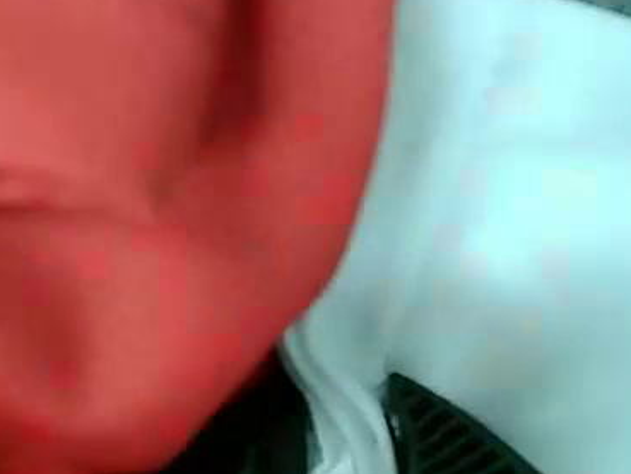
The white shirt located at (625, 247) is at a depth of 12cm.
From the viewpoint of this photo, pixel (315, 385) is 12cm away.
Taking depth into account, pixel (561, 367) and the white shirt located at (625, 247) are 2cm apart.
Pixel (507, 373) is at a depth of 12cm.
